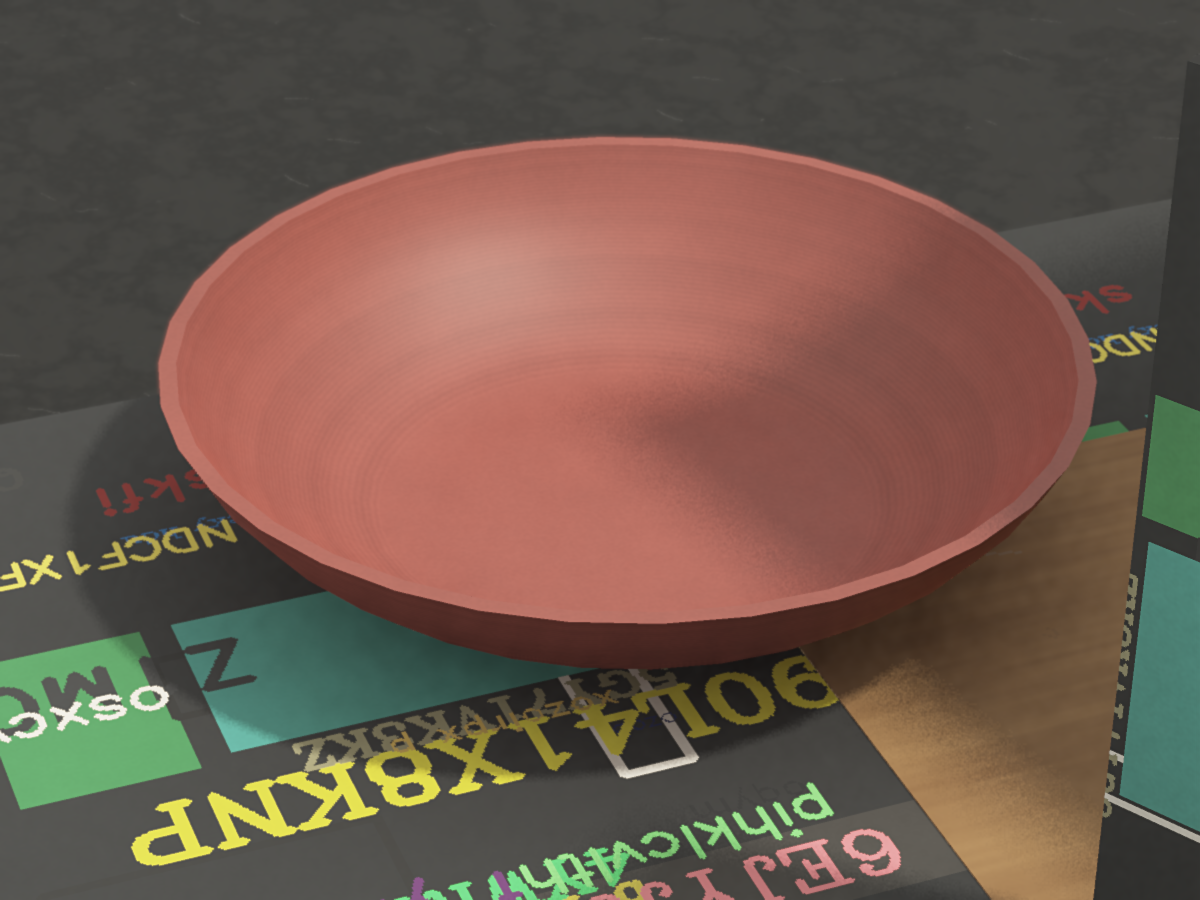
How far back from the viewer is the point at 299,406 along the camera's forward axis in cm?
57.9

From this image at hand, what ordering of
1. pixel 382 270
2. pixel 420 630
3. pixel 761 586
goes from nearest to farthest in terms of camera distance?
pixel 420 630, pixel 761 586, pixel 382 270

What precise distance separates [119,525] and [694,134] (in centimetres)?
202.1

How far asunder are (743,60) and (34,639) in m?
2.177

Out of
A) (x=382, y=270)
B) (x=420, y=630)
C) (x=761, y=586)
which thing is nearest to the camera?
(x=420, y=630)

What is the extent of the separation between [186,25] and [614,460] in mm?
2207

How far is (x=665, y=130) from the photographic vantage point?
2.575 m

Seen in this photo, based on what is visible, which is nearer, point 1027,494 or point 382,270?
point 1027,494

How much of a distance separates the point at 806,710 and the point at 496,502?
0.245 ft

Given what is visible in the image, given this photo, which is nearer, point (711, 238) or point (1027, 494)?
point (1027, 494)

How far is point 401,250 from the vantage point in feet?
1.996

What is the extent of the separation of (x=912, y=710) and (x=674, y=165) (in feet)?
0.453

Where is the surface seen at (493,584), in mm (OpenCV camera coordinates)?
(-18, 23, 550)

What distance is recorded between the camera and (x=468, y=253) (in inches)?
24.17

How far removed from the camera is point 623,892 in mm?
490

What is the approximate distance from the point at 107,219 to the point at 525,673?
1.956m

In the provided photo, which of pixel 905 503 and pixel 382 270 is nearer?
pixel 905 503

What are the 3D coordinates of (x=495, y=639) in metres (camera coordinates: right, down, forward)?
(-0.016, 0.029, 0.500)

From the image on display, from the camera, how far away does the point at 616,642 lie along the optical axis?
495mm

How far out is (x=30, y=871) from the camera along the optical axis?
0.494 metres

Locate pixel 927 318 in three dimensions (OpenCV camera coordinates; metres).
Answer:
(0.060, -0.024, 0.595)

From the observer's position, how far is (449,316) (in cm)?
60.8

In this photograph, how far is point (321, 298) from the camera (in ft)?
1.956
